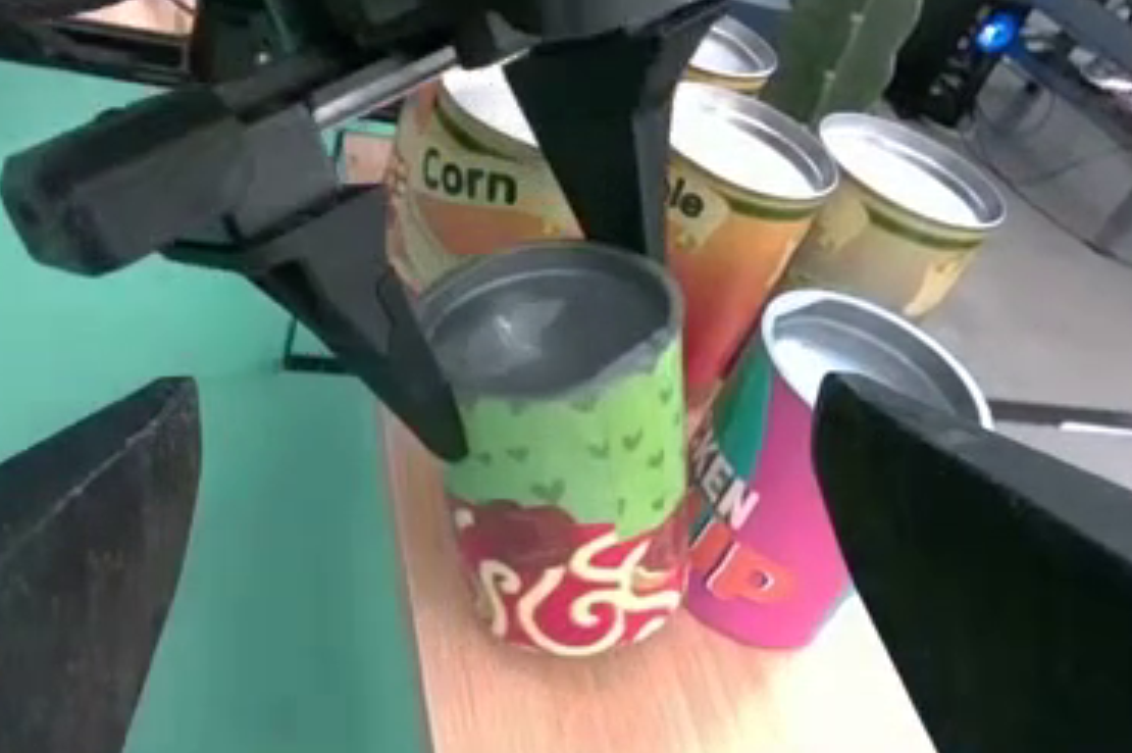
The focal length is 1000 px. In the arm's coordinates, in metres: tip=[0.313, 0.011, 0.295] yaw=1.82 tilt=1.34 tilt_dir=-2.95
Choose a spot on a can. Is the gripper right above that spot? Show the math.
Can: pixel (549, 316)
Spot straight below the gripper: below the image
Error right in the image ≈ 0.034 m
Error up in the image ≈ 0.116 m
Image right, in the arm's axes = (cos(yaw), sin(yaw)) = (cos(1.82), sin(1.82)) = (-0.247, 0.969)
Image up, in the arm's axes = (-sin(yaw), cos(yaw)) = (-0.969, -0.247)
Move = error right × image right + error up × image up = 0.034 × (-0.247, 0.969) + 0.116 × (-0.969, -0.247) = (-0.121, 0.004) m
Target = tip + move = (0.313, 0.011) + (-0.121, 0.004) = (0.192, 0.015) m
Length of the move = √((-0.121)² + 0.004²) = 0.121 m
Lined up (within 0.02 m)? 0.121 ≥ 0.02, so no
